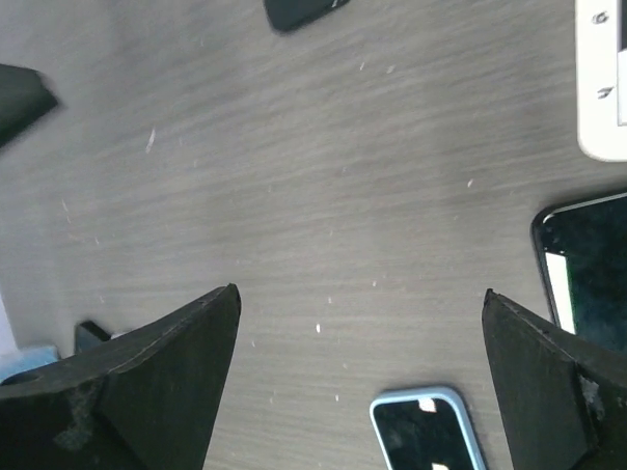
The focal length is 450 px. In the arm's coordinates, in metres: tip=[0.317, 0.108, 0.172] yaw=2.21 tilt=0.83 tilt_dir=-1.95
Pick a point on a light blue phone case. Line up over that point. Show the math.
Light blue phone case: pixel (442, 393)
Going straight down, the gripper lands at: (488, 233)
Error right in the picture ≈ -0.025 m
Error up in the picture ≈ -0.116 m
Picture right, in the arm's axes = (cos(yaw), sin(yaw)) = (cos(2.21), sin(2.21)) = (-0.597, 0.803)
Picture up, in the arm's axes = (-sin(yaw), cos(yaw)) = (-0.803, -0.597)
Move = error right × picture right + error up × picture up = -0.025 × (-0.597, 0.803) + (-0.116) × (-0.803, -0.597) = (0.108, 0.049) m
New position = tip + move = (0.317, 0.108) + (0.108, 0.049) = (0.425, 0.157) m
Distance to move = √(0.108² + 0.049²) = 0.119 m
Lined up already (within 0.02 m)? 0.119 ≥ 0.02, so no
